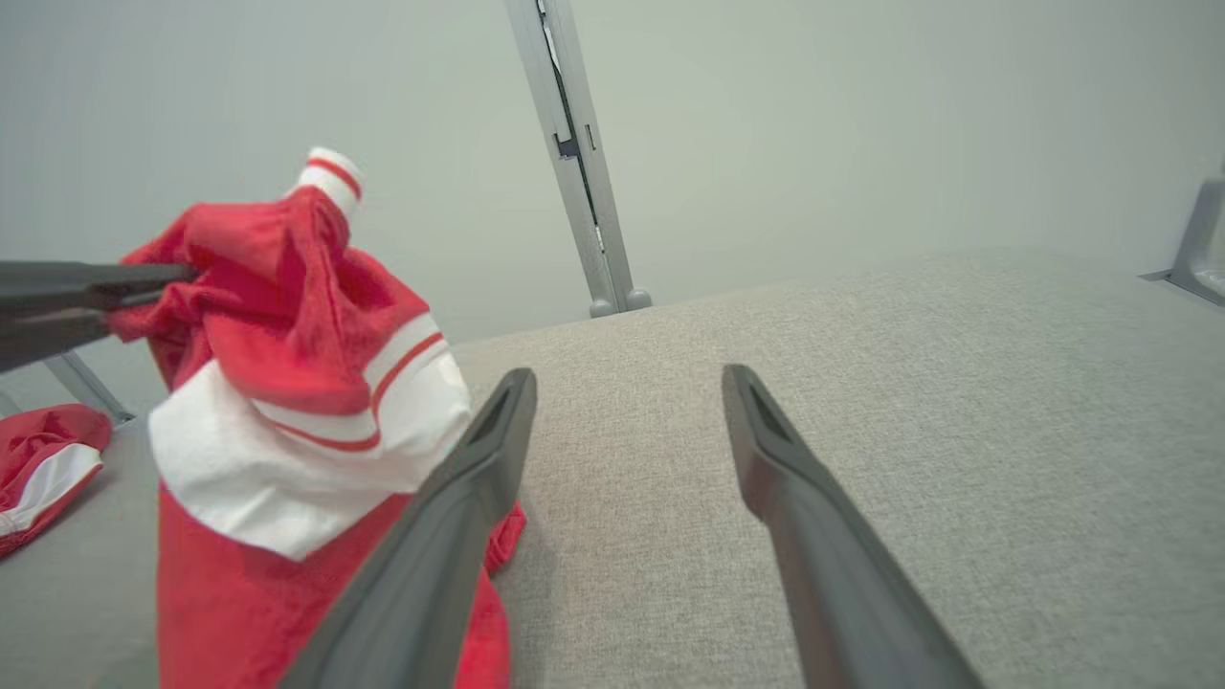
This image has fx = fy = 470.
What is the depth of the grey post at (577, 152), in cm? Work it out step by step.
Real span ≈ 7.6 cm
Opposite edges: (552, 160), (602, 146)
Span in the image = √((602 − 552)² + (160 − 146)²) = 52 px
Depth = focal length × real span / span in the image = 470 × 7.6 / 52 = 68.7 cm
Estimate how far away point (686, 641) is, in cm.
17.7
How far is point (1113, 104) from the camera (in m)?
0.630
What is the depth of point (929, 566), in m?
0.179
